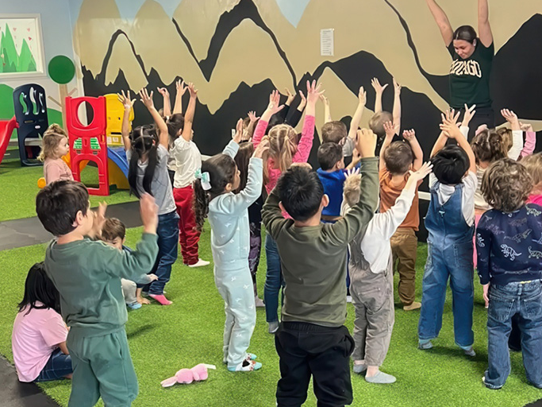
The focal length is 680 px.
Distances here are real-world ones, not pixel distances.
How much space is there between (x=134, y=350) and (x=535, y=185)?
2.57 m

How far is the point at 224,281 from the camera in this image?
147 inches

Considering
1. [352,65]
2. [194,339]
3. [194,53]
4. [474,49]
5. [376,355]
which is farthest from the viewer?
[194,53]

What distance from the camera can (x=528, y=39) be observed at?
6617 millimetres

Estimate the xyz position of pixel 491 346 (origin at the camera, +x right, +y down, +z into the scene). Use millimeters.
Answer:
(1143, 742, 3493)

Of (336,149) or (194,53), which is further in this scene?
(194,53)

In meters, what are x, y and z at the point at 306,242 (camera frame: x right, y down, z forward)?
(0.14, 0.16, 2.73)

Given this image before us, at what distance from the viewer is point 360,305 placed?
3559 millimetres

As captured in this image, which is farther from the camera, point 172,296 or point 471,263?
point 172,296

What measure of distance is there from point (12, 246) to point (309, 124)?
13.2ft

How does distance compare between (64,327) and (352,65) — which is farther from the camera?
(352,65)

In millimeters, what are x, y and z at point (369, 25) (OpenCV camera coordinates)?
(1186, -2134, 8228)

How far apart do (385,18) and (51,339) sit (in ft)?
18.6

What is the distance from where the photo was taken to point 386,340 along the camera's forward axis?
11.9 feet

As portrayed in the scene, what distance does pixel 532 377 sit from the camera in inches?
138

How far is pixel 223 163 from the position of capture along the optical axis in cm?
355

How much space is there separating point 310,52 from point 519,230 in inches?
245

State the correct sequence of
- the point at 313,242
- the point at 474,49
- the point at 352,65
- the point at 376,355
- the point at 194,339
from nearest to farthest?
the point at 313,242 < the point at 376,355 < the point at 194,339 < the point at 474,49 < the point at 352,65

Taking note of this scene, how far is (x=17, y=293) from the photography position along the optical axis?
215 inches

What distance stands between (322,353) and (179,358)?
1.61 m

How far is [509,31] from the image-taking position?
6.76 m

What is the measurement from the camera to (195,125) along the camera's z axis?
451 inches

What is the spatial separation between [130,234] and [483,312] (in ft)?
12.8
